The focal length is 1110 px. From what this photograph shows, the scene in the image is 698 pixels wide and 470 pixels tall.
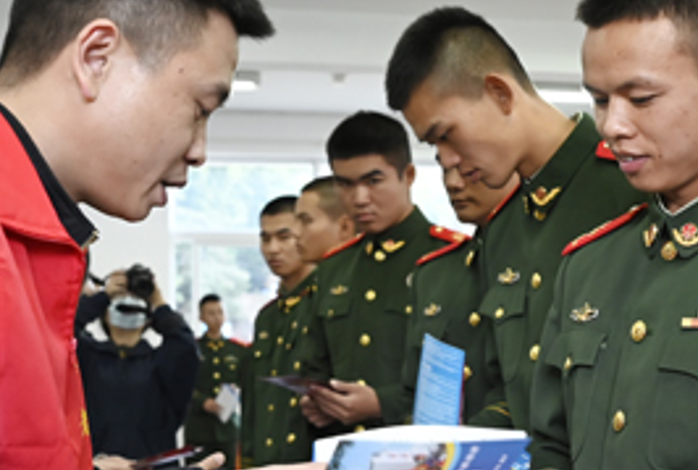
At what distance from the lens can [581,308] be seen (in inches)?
77.1

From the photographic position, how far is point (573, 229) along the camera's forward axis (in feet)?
8.35

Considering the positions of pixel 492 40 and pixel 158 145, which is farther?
pixel 492 40

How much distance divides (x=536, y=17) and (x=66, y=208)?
7418 millimetres

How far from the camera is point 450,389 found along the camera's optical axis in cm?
247

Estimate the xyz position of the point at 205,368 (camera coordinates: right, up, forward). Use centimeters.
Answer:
(-110, -104, 881)

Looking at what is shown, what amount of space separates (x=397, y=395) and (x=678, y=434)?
212cm

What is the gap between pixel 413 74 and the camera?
2948mm

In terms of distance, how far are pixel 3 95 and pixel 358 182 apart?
2.92 m

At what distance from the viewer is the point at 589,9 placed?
204cm

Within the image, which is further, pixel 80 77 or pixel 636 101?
pixel 636 101

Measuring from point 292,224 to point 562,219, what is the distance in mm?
3792

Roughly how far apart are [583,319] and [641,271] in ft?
0.44

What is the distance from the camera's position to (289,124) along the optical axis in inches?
464

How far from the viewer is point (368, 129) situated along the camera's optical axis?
424cm

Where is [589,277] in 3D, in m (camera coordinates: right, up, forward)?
(0.44, -0.08, 2.00)

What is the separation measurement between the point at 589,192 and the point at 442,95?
1.69 ft

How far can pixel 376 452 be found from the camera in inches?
47.4

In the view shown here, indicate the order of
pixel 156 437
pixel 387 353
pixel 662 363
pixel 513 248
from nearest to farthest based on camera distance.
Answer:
pixel 662 363
pixel 513 248
pixel 387 353
pixel 156 437

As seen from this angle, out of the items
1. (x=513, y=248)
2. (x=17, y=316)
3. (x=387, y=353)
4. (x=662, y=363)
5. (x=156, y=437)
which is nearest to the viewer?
(x=17, y=316)

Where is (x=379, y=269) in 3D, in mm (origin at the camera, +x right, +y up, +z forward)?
(119, -130, 4257)

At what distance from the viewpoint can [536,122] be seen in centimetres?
280

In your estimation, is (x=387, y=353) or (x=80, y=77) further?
(x=387, y=353)
